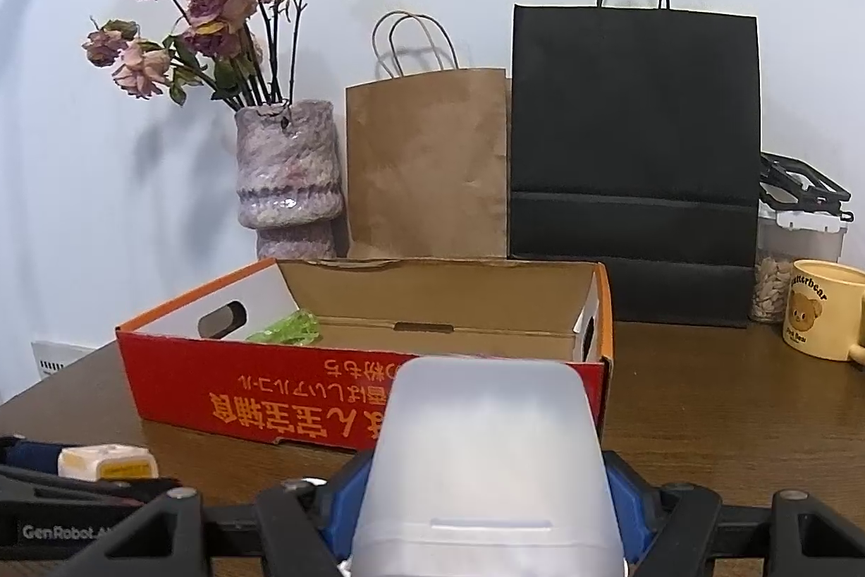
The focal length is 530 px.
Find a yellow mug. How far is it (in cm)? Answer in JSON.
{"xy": [837, 302], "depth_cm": 39.8}
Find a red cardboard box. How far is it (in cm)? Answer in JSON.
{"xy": [195, 373], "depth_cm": 29.2}
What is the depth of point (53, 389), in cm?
36.7
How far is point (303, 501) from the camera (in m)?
0.092
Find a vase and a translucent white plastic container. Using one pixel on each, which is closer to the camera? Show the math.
Vase: at (289, 169), depth ≈ 54.4 cm
Translucent white plastic container: at (488, 503), depth ≈ 9.1 cm
Compare the depths: 9.1 < 54.4
Answer: translucent white plastic container
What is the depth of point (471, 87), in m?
0.536
